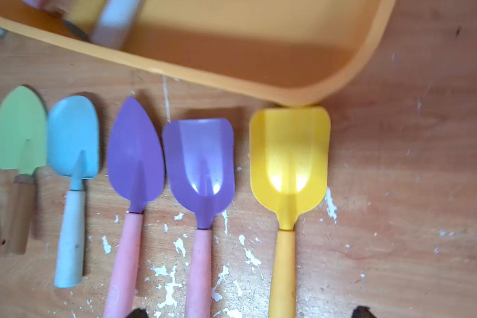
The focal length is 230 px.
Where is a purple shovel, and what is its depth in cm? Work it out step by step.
Location: (198, 142)
Endpoints: (197, 120), (210, 305)
Span in the image = sqrt((210 - 197)^2 + (305 - 120)^2) = 185 px
Actual span: about 16.9 cm
Depth = focal length * actual span / span in the image = 230 * 16.9 / 185 = 21.0 cm
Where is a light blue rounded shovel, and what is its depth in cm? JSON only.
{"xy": [72, 118], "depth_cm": 26.8}
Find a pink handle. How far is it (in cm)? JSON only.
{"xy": [198, 294], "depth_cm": 22.1}
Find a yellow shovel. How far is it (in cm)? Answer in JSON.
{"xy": [290, 134], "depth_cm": 20.5}
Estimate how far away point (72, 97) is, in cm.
26.7
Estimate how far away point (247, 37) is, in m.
0.224
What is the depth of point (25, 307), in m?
0.310
